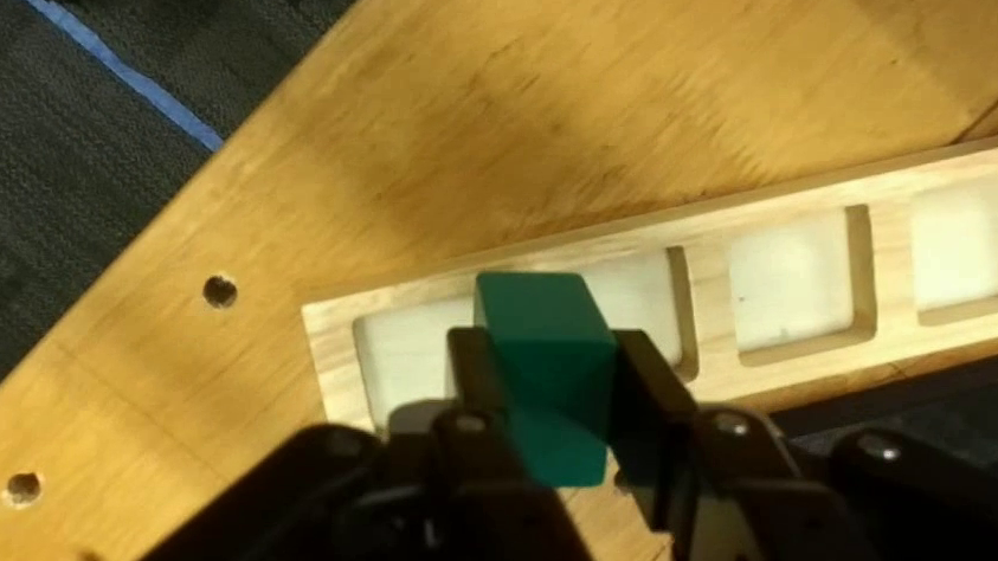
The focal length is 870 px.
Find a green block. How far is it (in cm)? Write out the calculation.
Location: (535, 308)
Edge pixels: (528, 273), (591, 484)
Apparent size = sqrt((591 - 528)**2 + (484 - 273)**2) = 220 px
True size ~ 4.7 cm
Distance from the camera = focal length * true size / apparent size = 870 * 4.7 / 220 = 18.6 cm
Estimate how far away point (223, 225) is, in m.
0.230
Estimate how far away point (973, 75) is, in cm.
23.5
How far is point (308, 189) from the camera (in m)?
0.229
